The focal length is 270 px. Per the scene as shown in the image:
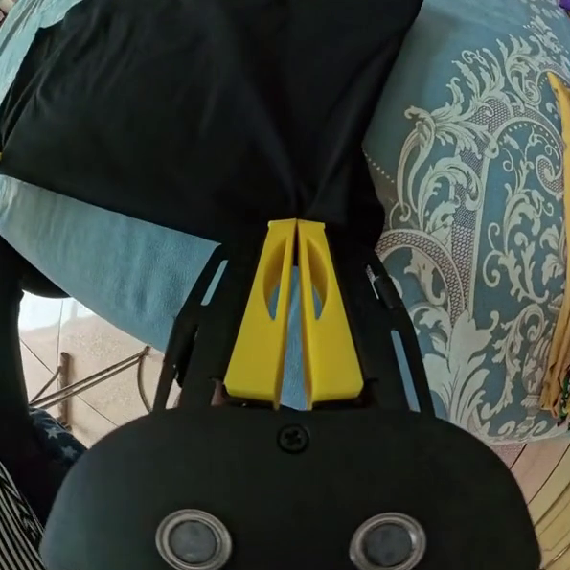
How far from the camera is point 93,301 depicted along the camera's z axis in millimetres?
264

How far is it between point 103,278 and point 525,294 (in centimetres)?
42.7

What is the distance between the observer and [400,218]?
0.693 feet

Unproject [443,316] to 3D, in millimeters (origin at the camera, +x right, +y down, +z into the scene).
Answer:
(134, 32, 208)

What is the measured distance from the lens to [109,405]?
1054 millimetres

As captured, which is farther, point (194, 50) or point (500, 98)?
point (194, 50)

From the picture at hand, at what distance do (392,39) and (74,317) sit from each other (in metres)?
1.433

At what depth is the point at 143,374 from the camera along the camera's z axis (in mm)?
988

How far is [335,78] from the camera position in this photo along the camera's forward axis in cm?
19.9

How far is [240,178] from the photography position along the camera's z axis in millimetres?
222

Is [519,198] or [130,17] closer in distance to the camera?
[519,198]

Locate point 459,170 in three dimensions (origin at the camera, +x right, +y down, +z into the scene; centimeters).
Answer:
(16.1, -9.9, 19.9)

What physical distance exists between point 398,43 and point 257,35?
15.5cm

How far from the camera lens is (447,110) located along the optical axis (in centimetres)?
19.3

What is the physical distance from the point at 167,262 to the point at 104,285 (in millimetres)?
88

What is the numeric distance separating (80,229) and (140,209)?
0.321 ft

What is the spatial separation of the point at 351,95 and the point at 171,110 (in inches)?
7.41

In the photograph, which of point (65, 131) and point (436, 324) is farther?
point (65, 131)

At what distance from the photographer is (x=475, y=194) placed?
197 millimetres

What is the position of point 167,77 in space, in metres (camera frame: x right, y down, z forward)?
(-0.141, -0.230, 0.229)

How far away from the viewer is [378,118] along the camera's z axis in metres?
0.206
